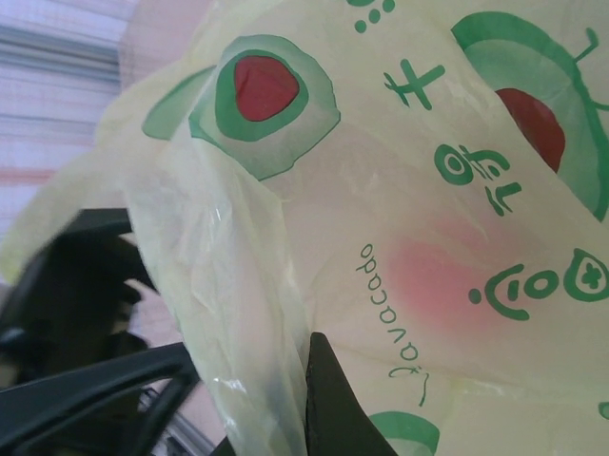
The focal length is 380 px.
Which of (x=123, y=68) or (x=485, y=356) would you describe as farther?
(x=123, y=68)

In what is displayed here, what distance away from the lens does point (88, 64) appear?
0.791 m

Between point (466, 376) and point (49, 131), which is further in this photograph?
point (49, 131)

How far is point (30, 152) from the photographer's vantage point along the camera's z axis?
725 mm

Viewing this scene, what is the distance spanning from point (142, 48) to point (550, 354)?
2.357ft

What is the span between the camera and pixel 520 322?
188 mm

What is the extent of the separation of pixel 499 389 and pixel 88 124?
2.844 ft

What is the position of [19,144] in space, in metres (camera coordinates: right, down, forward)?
(-0.545, -0.156, 0.716)

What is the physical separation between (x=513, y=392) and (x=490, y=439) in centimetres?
2.9

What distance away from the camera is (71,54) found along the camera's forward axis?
76.1 cm

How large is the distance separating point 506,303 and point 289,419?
16.1cm

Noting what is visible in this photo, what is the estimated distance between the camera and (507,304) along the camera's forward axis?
19.1 cm

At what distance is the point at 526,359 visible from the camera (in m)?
0.185

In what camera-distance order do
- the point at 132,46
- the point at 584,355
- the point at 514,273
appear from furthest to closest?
1. the point at 132,46
2. the point at 514,273
3. the point at 584,355

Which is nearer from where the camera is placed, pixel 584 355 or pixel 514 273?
pixel 584 355

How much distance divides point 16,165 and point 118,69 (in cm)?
27.9

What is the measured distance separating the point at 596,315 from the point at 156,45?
643 mm

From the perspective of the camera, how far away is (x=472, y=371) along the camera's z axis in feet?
0.668

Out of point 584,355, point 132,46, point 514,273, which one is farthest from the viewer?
point 132,46

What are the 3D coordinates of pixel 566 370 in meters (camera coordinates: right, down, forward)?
(0.122, 0.067, 0.172)

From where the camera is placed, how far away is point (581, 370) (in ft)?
0.547

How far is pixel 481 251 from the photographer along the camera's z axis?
0.198 metres

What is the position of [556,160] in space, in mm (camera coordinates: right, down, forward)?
(118, -30, 172)
